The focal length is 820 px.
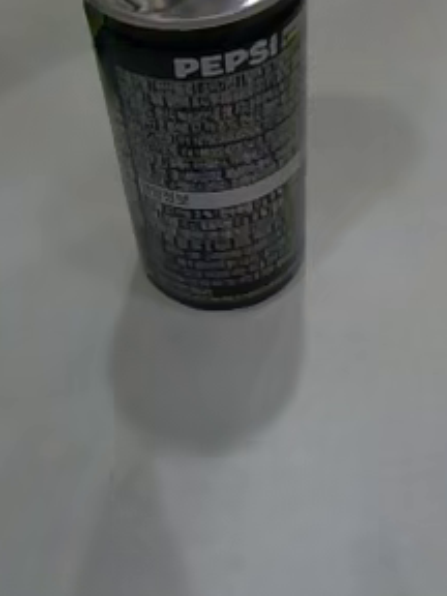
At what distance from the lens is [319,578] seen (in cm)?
20.0

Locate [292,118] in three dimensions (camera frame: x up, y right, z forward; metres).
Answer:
(0.044, 0.017, 0.197)

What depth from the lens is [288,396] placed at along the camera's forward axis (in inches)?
8.94

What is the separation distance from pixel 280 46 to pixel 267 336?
9.2 centimetres

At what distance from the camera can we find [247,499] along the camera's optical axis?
0.694ft

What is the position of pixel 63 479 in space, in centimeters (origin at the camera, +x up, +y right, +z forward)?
(-4.6, -4.2, 21.8)

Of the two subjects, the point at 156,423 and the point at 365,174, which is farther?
the point at 365,174

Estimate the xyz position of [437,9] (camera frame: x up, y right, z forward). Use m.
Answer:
(0.120, 0.089, 0.326)

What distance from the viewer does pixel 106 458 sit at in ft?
0.72

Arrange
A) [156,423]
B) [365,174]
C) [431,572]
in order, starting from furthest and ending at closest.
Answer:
[365,174] → [156,423] → [431,572]

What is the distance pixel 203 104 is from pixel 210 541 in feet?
0.34

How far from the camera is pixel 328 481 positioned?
0.699 feet

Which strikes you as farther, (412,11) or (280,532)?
(412,11)

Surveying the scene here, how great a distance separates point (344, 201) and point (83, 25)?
0.15 m

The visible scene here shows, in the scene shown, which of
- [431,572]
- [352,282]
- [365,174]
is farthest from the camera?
[365,174]

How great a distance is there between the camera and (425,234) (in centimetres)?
25.7

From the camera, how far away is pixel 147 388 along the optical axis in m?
0.23

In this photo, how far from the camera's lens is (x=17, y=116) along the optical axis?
30.4 centimetres

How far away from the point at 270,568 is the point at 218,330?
68mm

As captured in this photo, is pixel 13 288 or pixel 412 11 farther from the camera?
pixel 412 11

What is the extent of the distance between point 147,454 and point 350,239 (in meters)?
0.09

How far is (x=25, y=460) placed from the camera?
0.727 ft

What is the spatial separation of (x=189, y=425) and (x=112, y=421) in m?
0.02
